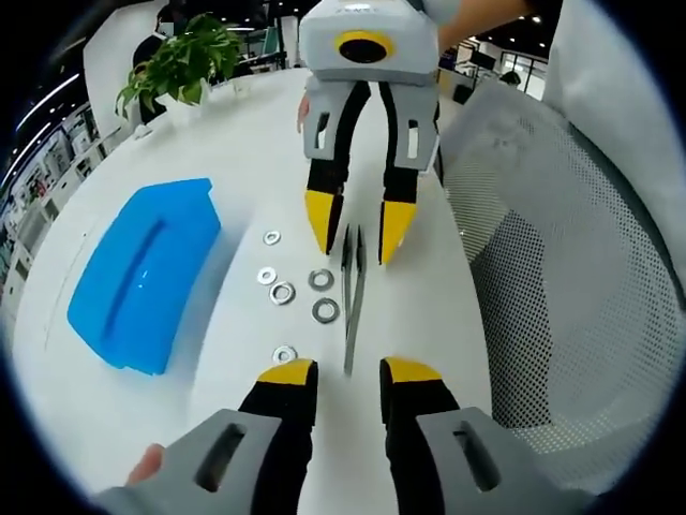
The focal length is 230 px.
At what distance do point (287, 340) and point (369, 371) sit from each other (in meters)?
0.057

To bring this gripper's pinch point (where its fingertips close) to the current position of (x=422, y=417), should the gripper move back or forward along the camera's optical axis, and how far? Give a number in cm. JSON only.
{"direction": "back", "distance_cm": 5.8}

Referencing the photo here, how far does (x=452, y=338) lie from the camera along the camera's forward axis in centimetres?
14.1

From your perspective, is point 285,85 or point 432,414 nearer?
point 432,414

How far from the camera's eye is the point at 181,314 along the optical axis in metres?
0.143

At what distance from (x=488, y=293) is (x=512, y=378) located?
87 millimetres

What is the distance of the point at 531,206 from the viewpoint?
0.172 m

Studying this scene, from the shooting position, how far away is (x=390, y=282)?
16.8 cm

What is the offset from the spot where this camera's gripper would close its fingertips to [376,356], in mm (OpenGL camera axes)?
(17, -4, -19)

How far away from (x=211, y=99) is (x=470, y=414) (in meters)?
1.144

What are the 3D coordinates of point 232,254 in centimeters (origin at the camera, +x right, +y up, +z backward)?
(-9.8, 0.4, -18.0)

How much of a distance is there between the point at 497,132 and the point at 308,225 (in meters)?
0.259

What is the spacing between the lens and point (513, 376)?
12.4 cm

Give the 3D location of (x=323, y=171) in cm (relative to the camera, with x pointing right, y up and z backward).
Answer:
(-1.4, 5.7, -13.9)

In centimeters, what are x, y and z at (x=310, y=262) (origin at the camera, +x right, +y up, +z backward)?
(-2.7, -0.2, -17.8)

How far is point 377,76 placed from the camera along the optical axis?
0.332ft

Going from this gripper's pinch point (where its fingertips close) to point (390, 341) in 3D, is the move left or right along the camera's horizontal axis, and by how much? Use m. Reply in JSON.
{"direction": "right", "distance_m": 0.027}

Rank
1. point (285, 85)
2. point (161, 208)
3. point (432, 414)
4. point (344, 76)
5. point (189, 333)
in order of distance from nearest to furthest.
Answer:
1. point (432, 414)
2. point (344, 76)
3. point (189, 333)
4. point (161, 208)
5. point (285, 85)

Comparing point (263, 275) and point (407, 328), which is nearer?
point (407, 328)

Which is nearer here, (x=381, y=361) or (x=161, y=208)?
(x=381, y=361)

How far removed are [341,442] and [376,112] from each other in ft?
1.782

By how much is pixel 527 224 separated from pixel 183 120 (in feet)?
2.928

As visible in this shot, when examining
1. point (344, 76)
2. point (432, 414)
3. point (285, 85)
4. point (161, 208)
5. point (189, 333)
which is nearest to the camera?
point (432, 414)

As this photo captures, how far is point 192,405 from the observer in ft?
0.338

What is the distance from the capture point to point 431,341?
14.0 cm

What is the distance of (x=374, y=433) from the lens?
0.104 metres

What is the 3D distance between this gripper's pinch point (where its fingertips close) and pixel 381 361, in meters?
0.017
